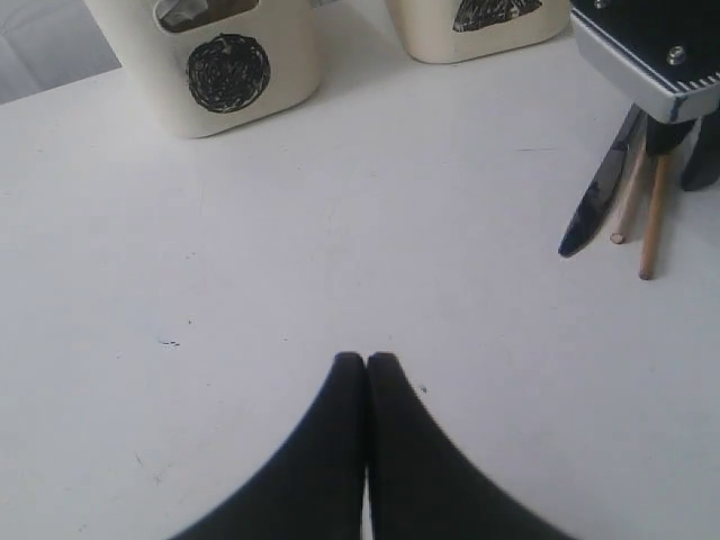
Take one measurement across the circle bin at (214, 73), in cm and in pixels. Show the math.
Physical size ≈ 15.9 cm
Edge pixels: (125, 68), (320, 68)
Size in pixels = 320 − 125 = 195 px
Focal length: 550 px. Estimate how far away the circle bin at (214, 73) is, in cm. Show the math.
Depth = focal length × physical size / size in pixels = 550 × 15.9 / 195 = 44.8 cm
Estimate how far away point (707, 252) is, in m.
0.297
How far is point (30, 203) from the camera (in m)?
0.464
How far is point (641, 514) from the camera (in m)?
0.212
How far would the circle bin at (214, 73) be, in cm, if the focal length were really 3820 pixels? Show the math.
Depth = focal length × physical size / size in pixels = 3820 × 15.9 / 195 = 311.5 cm
